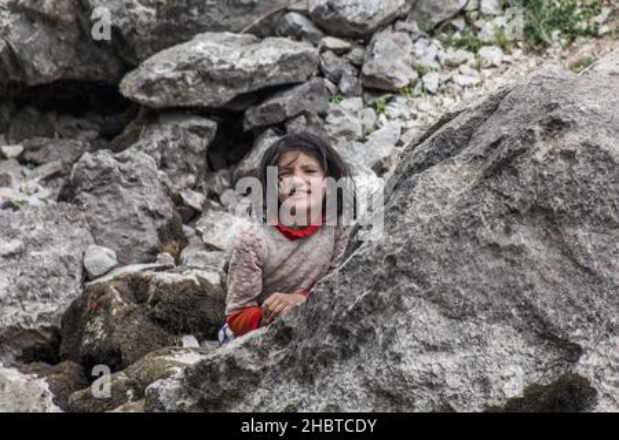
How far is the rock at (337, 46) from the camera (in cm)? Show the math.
Opposite edges: (319, 41), (351, 48)
Real span ≈ 37.2 cm
Apparent span = √((351 - 319)² + (48 - 41)²) = 33 px
Focal length ≈ 1620 px
Depth = focal length · real span / apparent span = 1620 · 37.2 / 33 = 1826.2 cm
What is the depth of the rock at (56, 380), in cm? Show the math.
Opposite edges: (23, 365), (66, 409)
Real span ≈ 33.2 cm
Apparent span = √((66 - 23)² + (409 - 365)²) = 62 px
Depth = focal length · real span / apparent span = 1620 · 33.2 / 62 = 867.5 cm
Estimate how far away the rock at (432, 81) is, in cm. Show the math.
Opposite edges: (431, 71), (431, 93)
Real span ≈ 24.5 cm
Apparent span = 93 - 71 = 22 px
Depth = focal length · real span / apparent span = 1620 · 24.5 / 22 = 1804.1 cm
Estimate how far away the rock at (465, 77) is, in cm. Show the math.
Opposite edges: (452, 77), (481, 77)
Real span ≈ 32.0 cm
Apparent span = 481 - 452 = 29 px
Depth = focal length · real span / apparent span = 1620 · 32.0 / 29 = 1787.6 cm
